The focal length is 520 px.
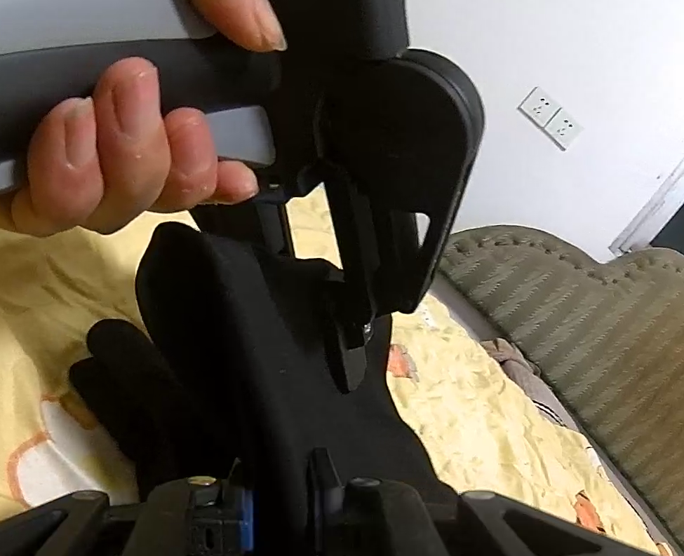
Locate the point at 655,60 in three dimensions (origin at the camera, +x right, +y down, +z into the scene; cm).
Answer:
(93.0, -66.2, 123.3)

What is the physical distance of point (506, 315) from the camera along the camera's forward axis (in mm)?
1366

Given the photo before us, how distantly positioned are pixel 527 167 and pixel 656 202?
0.403 metres

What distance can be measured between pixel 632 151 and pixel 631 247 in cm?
27.3

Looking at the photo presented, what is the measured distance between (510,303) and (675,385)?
0.571 m

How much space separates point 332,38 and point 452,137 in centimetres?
4.6

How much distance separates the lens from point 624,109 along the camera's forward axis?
1.277 meters

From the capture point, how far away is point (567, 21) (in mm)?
1281

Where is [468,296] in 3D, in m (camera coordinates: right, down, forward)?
(0.346, 0.045, 1.386)

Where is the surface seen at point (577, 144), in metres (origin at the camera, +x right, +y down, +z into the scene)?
(0.661, -0.386, 1.318)

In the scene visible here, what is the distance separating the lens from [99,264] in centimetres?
23.4

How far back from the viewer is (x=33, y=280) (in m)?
0.189

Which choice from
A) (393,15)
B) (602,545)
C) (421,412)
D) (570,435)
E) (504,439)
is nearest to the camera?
(602,545)

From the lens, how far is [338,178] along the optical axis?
6.95 inches

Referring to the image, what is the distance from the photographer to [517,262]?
1347 millimetres

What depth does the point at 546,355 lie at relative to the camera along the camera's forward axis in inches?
53.14

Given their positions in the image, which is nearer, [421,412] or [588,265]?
[421,412]

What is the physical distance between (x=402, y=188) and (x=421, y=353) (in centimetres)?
35.7

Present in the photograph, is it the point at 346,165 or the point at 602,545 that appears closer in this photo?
the point at 602,545

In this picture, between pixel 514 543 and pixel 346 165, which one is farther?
pixel 346 165

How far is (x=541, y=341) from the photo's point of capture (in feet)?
4.427

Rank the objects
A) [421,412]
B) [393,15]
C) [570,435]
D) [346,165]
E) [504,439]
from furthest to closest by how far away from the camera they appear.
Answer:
[570,435] → [504,439] → [421,412] → [346,165] → [393,15]

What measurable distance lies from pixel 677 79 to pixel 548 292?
78.3 cm
